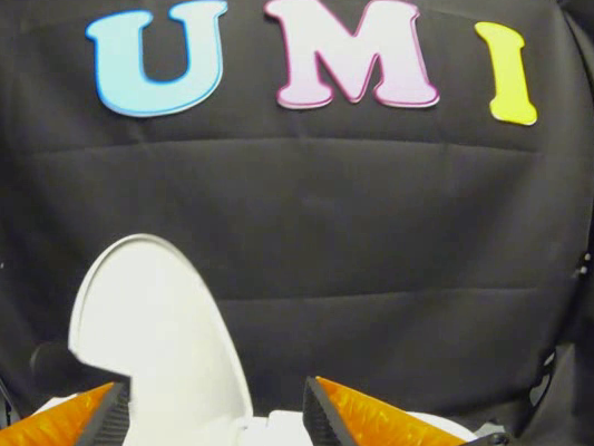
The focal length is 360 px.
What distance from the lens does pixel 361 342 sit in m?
0.819

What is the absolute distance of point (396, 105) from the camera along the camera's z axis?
748mm

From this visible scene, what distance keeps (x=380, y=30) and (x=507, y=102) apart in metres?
0.369

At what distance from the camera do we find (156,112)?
698 mm

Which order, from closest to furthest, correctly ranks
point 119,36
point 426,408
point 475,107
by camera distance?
point 119,36 < point 475,107 < point 426,408

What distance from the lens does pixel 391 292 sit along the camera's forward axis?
2.649 feet

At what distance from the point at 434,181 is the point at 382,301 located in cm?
32.9

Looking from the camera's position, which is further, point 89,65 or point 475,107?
point 475,107

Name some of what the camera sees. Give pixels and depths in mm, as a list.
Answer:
- black cloth wall [388,246]: 791 mm

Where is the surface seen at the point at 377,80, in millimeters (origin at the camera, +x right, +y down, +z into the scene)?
(189, -353, 737)

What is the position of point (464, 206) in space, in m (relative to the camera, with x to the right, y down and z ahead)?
(0.397, -0.046, 0.798)

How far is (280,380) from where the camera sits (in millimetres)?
810

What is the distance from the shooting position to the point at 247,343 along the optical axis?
0.785m

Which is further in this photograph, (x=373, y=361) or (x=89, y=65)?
(x=373, y=361)

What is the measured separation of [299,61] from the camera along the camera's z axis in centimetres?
72.0

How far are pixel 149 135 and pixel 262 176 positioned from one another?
258mm

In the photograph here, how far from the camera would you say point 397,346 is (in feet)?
2.726

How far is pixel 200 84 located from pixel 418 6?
1.917 feet
